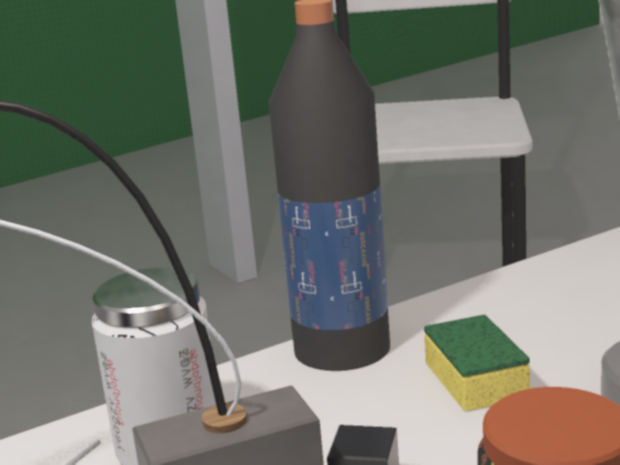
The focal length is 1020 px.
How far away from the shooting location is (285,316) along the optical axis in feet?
8.181

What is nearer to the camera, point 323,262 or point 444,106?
point 323,262

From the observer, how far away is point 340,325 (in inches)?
34.18

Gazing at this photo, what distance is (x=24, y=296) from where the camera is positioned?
2748mm

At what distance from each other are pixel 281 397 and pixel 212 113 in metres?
1.943

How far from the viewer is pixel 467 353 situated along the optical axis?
2.681ft

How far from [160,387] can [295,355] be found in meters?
0.208

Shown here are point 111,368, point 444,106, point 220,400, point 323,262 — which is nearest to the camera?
point 220,400

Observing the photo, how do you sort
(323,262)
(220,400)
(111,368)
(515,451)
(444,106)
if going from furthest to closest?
(444,106) > (323,262) > (111,368) > (220,400) > (515,451)

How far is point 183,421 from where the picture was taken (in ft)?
2.170

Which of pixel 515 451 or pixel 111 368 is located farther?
pixel 111 368

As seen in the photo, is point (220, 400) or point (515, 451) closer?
point (515, 451)

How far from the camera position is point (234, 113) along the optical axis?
100.96 inches

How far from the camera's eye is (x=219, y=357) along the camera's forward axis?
2316 mm

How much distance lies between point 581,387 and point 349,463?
0.240m

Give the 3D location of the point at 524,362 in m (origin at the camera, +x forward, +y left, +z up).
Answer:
(0.801, -0.169, -0.103)

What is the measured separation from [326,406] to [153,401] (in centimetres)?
16.3

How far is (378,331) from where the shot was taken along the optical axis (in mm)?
887

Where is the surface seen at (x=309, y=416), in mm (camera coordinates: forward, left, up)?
(655, 0, -118)

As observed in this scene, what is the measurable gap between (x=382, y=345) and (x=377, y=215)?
0.120 meters

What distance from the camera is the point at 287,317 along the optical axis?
2.487m

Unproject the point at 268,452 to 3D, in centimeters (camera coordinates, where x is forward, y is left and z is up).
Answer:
(64.7, 2.6, -14.0)

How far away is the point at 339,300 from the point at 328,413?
0.097 metres
